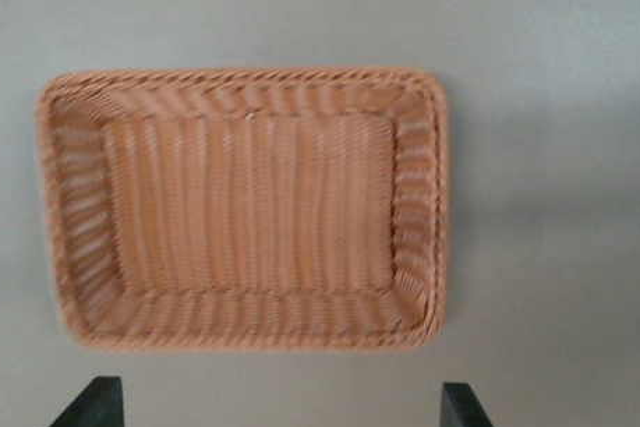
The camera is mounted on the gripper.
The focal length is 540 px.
the empty brown wicker basket est. width ... 24.1cm
the empty brown wicker basket size along longest axis ... 34.2cm
